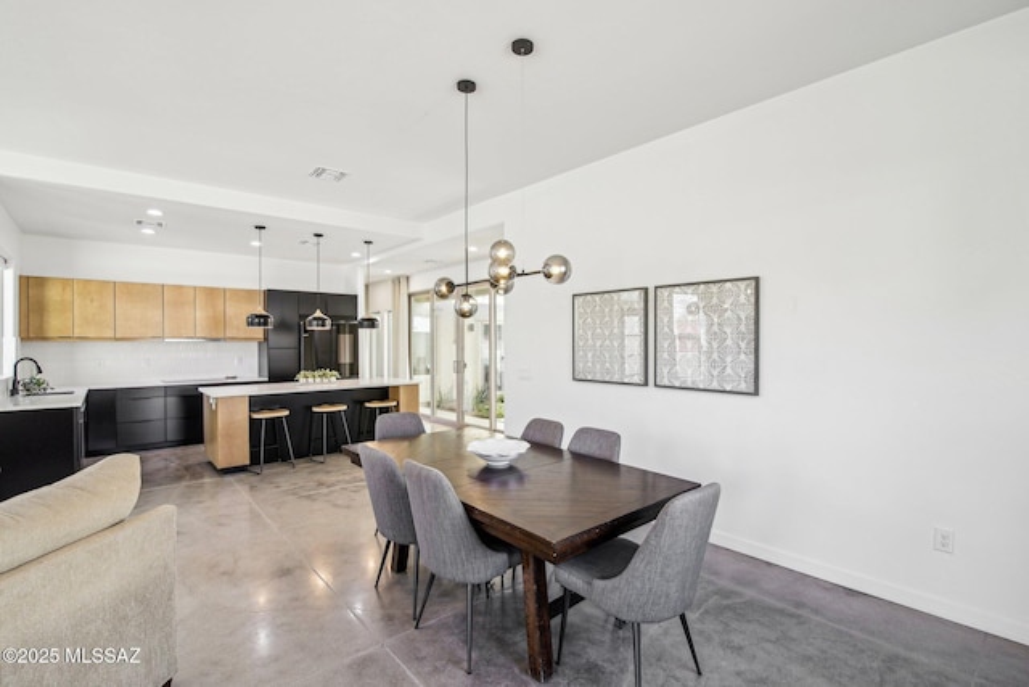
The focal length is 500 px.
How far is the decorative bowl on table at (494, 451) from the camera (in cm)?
285.2
